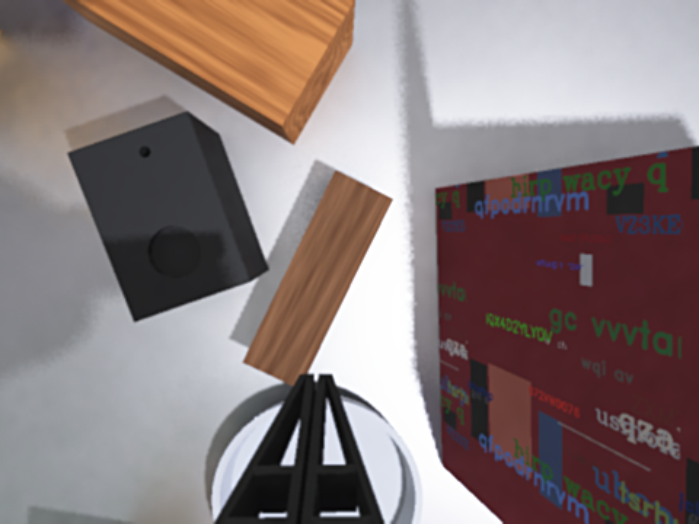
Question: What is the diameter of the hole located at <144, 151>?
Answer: 4 millimeters

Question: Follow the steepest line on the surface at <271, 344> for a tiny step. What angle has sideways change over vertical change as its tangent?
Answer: 90°

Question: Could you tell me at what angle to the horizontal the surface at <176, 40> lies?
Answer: 0°

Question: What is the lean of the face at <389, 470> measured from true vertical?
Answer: 90°

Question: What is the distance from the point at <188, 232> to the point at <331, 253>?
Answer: 62 millimeters

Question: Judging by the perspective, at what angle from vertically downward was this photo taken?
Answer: 5°

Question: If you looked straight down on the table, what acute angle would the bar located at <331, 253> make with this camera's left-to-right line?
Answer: 64°

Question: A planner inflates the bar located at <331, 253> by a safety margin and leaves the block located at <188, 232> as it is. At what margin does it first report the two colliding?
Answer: 9 millimeters

